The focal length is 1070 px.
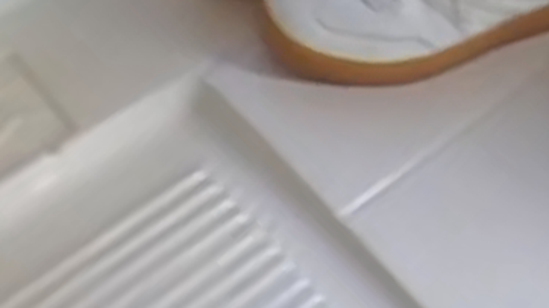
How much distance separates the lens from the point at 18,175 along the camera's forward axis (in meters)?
0.629

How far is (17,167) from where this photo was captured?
632mm

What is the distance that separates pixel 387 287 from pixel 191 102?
16.7 centimetres

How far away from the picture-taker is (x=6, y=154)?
2.088 feet

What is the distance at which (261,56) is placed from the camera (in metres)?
0.716

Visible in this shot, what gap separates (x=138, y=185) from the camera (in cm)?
63.9

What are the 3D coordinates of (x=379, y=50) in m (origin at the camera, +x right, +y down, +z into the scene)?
(0.064, -0.063, 0.650)

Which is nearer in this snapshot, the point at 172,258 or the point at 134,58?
the point at 172,258

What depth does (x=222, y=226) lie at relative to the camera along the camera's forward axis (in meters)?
0.630

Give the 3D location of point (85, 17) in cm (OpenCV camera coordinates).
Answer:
(-12.2, -8.8, 69.3)

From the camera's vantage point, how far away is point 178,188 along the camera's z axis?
64.6 cm

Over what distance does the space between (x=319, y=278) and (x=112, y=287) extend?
0.115m

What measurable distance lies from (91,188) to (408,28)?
213 mm

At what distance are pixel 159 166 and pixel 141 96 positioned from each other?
0.181 ft

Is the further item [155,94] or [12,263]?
[155,94]

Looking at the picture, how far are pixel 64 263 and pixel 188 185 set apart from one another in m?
0.089

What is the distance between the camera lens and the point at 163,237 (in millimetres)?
627

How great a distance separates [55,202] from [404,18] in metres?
0.233

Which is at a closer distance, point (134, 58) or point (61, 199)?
point (61, 199)

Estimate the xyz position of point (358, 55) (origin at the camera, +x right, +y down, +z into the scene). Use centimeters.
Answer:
(5.1, -6.0, 64.6)

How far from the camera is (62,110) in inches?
26.07
